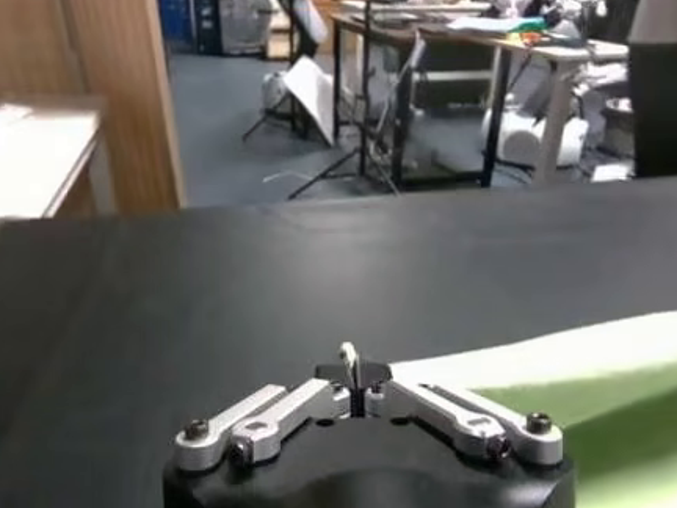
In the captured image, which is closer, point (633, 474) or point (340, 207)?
point (633, 474)

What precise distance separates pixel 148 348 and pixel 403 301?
19.9 cm

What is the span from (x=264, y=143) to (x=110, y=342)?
9.878ft

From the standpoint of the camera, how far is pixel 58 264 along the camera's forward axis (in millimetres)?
459

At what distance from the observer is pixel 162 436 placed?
29.9 cm

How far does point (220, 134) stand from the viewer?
341.0 centimetres

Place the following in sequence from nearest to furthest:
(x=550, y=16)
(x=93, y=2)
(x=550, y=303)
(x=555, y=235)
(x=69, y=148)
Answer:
1. (x=550, y=303)
2. (x=555, y=235)
3. (x=69, y=148)
4. (x=93, y=2)
5. (x=550, y=16)

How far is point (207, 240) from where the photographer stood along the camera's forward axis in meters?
0.50

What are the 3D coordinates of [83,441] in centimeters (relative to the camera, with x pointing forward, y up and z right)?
(29.4, -10.8, -14.7)

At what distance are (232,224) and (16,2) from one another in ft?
3.21

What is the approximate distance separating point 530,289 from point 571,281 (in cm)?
4.2

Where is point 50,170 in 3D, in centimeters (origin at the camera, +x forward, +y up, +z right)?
(68.9, 11.4, -39.1)

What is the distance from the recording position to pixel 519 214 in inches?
22.20

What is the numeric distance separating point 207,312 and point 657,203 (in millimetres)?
519

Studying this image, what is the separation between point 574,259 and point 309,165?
253.5cm

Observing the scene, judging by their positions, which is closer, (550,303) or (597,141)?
(550,303)

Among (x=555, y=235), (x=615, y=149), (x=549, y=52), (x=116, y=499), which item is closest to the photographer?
(x=116, y=499)

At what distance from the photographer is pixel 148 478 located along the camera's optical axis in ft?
0.90

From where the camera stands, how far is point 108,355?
0.36 metres

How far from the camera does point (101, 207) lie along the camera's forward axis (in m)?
1.09

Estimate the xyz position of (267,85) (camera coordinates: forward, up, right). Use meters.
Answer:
(3.920, 1.290, -0.549)

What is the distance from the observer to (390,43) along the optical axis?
2158 mm
